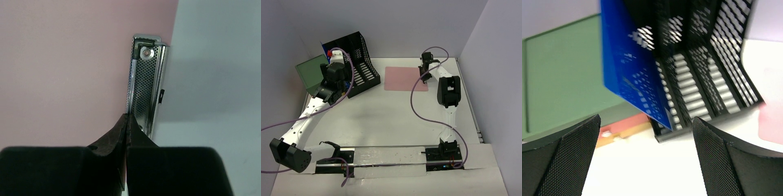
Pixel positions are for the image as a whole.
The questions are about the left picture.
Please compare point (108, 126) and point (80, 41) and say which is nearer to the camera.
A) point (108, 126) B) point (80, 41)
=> B) point (80, 41)
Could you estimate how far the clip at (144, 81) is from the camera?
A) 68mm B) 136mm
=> B) 136mm
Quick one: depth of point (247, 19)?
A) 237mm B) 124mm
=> B) 124mm
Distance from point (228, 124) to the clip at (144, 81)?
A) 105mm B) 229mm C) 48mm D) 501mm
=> A) 105mm
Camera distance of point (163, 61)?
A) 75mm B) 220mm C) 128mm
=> C) 128mm
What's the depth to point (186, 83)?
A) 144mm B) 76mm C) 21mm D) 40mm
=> A) 144mm
